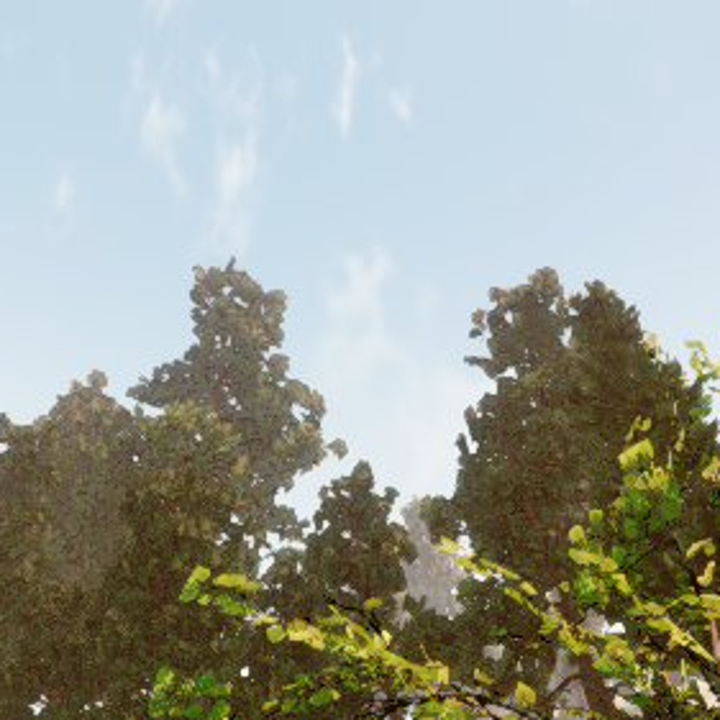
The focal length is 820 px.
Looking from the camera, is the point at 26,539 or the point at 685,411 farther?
the point at 26,539

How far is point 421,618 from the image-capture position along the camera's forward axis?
42768 millimetres

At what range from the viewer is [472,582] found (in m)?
40.3

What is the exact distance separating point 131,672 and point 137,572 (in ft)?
15.1

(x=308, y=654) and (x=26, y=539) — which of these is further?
(x=26, y=539)

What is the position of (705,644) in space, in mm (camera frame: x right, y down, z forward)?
(15130, 12442, 39256)

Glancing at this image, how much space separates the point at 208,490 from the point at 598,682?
23.0 metres

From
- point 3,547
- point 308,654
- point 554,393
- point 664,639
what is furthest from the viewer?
point 554,393

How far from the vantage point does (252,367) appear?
7309cm

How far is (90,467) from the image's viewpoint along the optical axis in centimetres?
7324

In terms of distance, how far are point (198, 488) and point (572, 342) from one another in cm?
2811

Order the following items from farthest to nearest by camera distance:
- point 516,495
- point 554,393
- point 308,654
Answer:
point 554,393 → point 516,495 → point 308,654

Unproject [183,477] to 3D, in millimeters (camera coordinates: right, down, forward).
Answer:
(-10156, 6628, 46818)

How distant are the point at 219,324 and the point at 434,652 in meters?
39.6

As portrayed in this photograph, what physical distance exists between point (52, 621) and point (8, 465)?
10.9m

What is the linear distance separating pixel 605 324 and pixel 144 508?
27155mm

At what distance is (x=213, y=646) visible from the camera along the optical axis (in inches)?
1620

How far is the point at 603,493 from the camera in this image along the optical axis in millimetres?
39440

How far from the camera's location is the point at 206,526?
4462 cm

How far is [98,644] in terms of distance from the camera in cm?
3947

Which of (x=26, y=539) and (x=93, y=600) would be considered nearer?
(x=93, y=600)

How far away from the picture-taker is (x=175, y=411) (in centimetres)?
6029

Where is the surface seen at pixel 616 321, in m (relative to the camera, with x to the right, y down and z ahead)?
(13.55, -2.14, 45.07)
